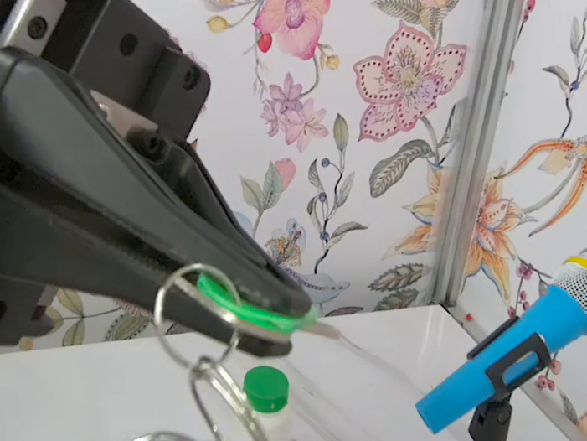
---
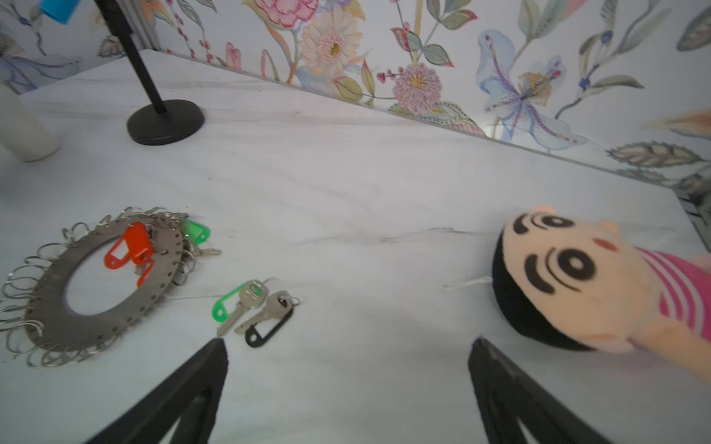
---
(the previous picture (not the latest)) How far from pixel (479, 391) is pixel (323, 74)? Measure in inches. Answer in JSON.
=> {"value_in": 16.8}
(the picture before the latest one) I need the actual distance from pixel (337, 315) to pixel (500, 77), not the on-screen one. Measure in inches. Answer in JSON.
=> {"value_in": 15.8}
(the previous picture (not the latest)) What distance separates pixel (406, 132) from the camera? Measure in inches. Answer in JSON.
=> {"value_in": 31.0}
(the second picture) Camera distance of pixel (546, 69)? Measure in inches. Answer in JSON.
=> {"value_in": 15.3}
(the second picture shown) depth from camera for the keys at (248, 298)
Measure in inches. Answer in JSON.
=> {"value_in": 9.7}
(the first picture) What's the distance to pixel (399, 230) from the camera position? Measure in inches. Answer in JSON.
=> {"value_in": 33.6}
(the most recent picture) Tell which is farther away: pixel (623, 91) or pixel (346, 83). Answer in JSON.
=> {"value": "pixel (346, 83)"}
